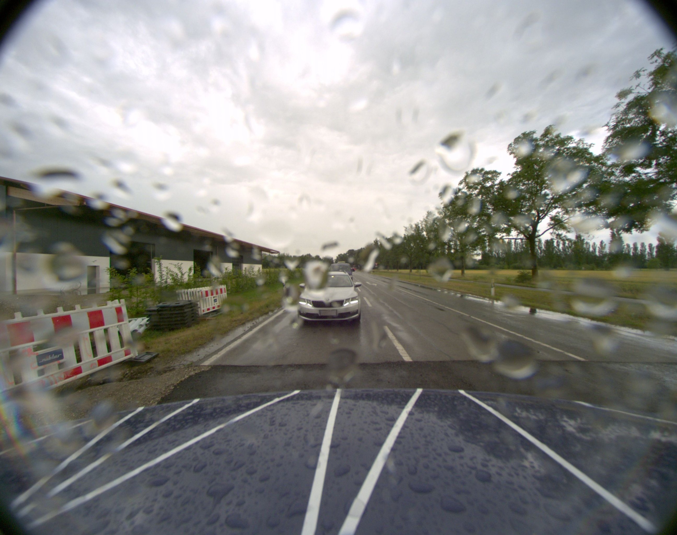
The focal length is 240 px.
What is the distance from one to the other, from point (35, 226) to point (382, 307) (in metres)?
27.1

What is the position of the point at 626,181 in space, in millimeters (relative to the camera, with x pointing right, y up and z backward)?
(14174, 4356, -11758)

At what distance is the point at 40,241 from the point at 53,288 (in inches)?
154

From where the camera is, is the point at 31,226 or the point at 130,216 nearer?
the point at 31,226

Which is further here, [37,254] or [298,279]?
[298,279]

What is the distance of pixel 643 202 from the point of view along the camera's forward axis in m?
9.83

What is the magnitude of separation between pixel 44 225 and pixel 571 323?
110ft

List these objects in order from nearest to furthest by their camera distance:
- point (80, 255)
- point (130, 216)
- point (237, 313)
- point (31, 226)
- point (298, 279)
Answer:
point (237, 313)
point (31, 226)
point (80, 255)
point (130, 216)
point (298, 279)

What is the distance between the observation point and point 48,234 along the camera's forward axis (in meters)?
19.2

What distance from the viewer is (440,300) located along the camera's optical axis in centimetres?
1255

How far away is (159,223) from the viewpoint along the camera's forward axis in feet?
91.5

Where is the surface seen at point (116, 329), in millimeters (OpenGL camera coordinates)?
(-3635, -964, -3869)

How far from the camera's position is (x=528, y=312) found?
9.64 m

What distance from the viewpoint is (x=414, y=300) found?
1226cm

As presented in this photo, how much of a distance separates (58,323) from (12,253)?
15.7m

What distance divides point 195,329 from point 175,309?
0.98 m

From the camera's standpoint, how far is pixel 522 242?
25090 millimetres

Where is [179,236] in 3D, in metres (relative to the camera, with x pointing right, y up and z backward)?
(-23.53, 4.94, -34.81)

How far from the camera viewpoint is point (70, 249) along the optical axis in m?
20.8

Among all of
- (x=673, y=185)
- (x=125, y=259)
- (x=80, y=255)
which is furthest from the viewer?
(x=125, y=259)

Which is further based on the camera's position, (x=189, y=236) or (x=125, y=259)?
(x=125, y=259)

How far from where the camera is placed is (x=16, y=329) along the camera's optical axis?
819cm

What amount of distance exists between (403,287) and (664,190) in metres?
14.6
